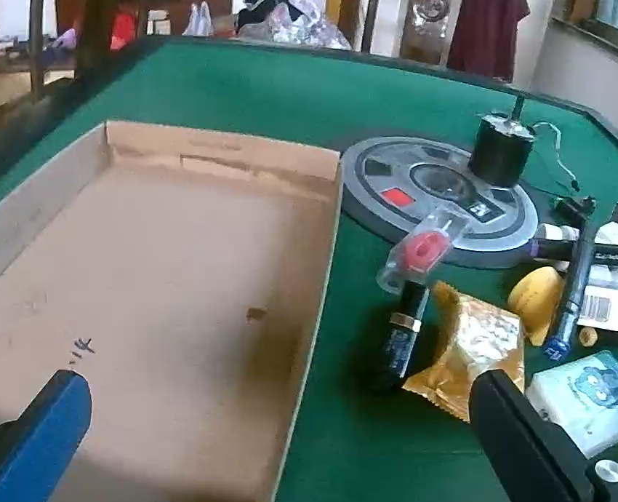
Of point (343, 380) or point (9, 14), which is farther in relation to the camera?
point (9, 14)

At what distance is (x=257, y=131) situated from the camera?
436 millimetres

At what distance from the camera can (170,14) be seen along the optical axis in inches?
80.01

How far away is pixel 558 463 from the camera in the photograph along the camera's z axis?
0.222 ft

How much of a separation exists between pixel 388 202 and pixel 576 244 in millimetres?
154

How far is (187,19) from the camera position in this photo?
204.8cm

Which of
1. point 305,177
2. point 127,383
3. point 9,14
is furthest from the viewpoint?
point 9,14

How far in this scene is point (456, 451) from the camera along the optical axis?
0.195 m

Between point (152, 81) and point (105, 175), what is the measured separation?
256mm

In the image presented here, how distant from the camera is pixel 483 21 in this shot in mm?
1138

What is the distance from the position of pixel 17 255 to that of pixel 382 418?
24.4 centimetres

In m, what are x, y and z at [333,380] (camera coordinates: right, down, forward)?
(0.013, 0.066, 0.221)

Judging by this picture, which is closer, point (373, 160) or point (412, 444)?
point (412, 444)

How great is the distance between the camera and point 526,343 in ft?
0.836

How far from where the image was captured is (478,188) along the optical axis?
0.400 m

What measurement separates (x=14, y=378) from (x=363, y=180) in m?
0.306

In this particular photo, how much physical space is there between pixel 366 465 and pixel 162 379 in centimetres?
10.4

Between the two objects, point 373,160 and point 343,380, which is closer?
point 343,380

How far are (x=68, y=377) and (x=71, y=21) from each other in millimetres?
2666

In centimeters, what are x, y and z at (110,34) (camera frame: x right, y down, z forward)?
(-46.5, -51.8, 90.0)

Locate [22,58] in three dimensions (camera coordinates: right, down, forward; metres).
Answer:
(-1.510, -1.037, 1.869)

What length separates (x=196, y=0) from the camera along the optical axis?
6.528 feet

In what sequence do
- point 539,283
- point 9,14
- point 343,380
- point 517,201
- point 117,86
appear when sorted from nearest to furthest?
point 343,380 → point 539,283 → point 517,201 → point 117,86 → point 9,14
